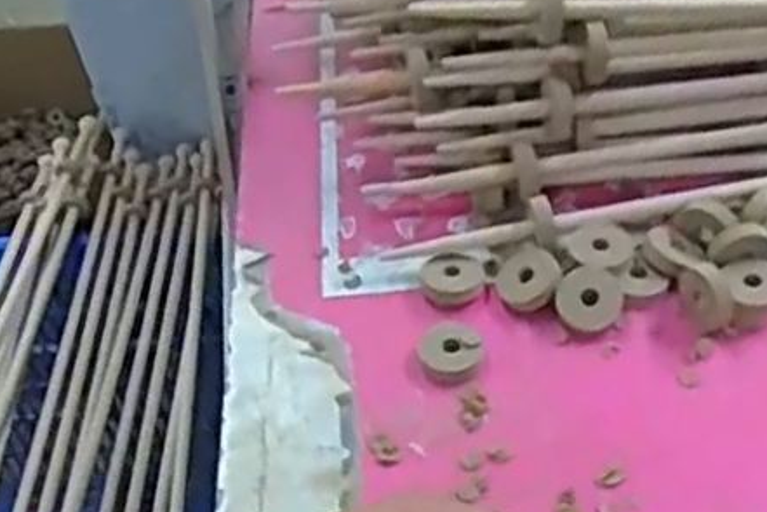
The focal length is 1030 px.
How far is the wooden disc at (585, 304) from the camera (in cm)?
55.3
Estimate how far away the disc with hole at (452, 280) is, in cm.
57.6
